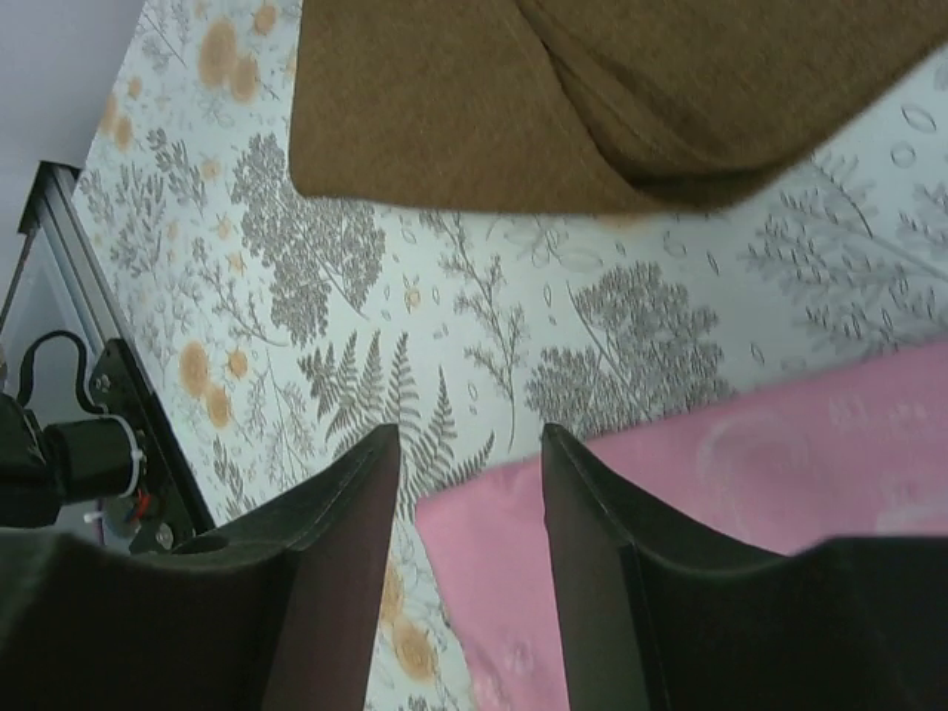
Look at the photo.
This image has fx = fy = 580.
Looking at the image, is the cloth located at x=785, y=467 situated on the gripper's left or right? right
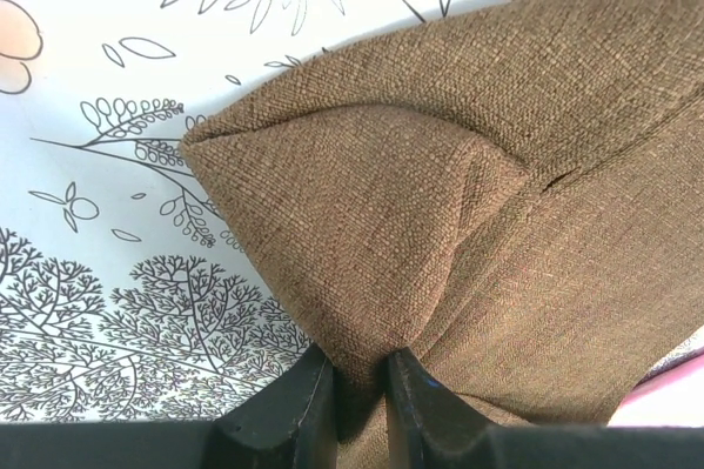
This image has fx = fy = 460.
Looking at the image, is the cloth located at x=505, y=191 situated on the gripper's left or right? right
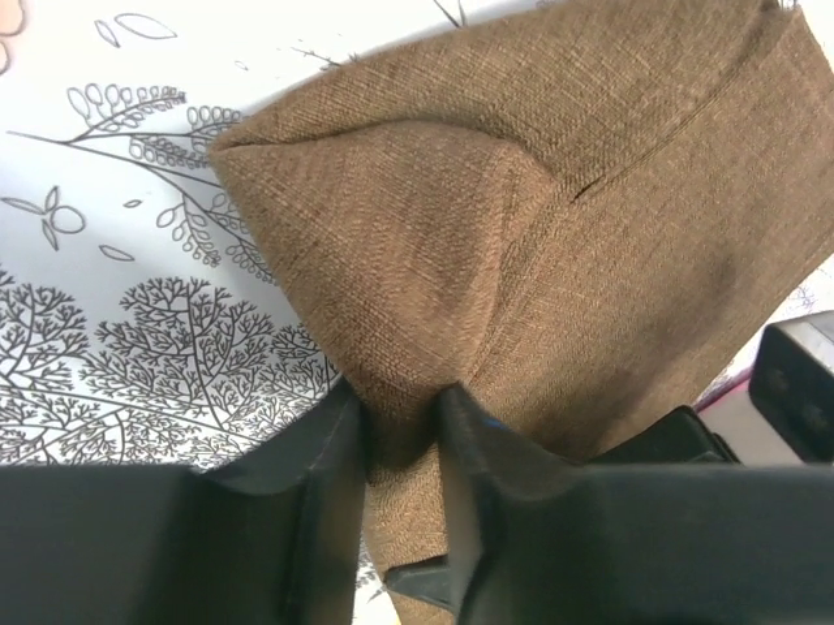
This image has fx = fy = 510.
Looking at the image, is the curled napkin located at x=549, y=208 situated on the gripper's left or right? right
